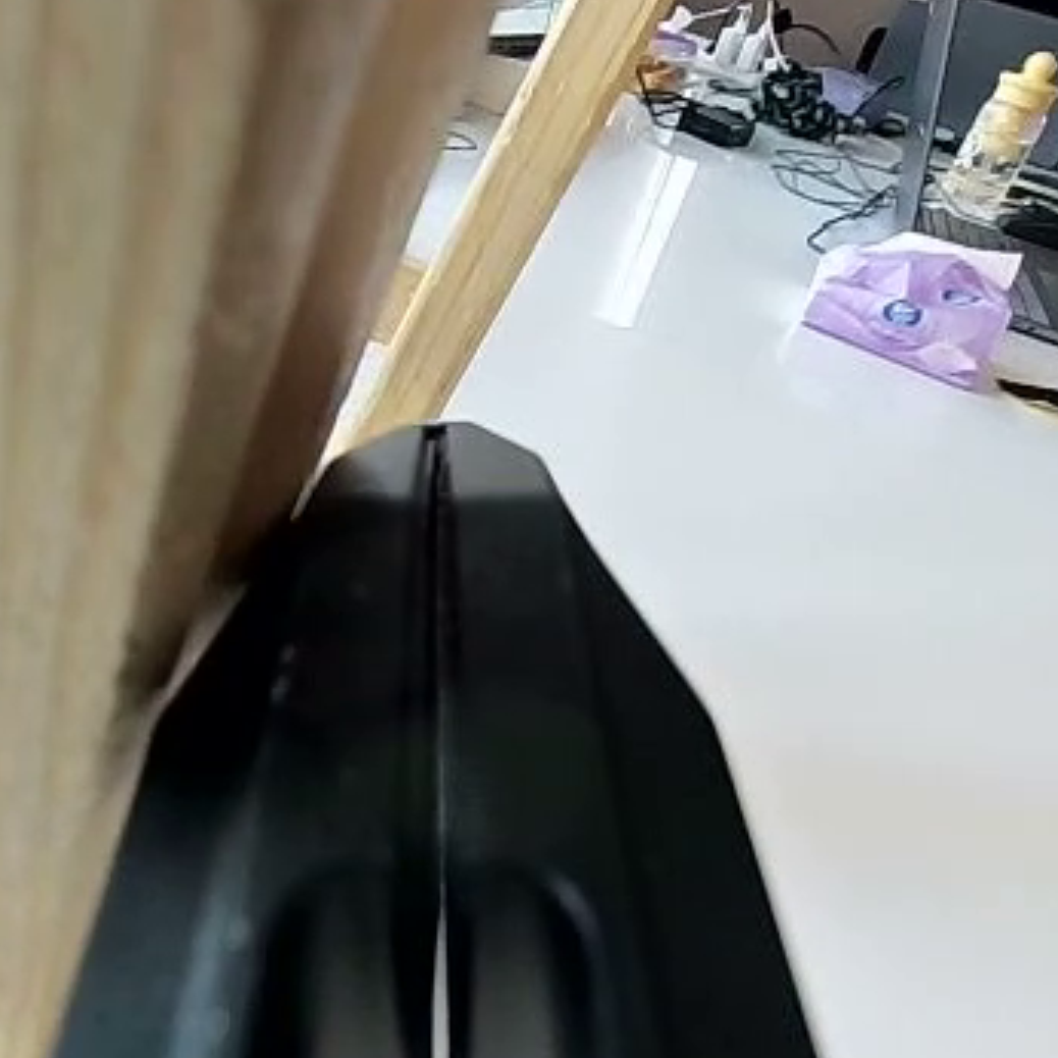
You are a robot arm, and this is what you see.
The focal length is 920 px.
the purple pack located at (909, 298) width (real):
9.0cm.
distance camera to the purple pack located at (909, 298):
64.8cm.
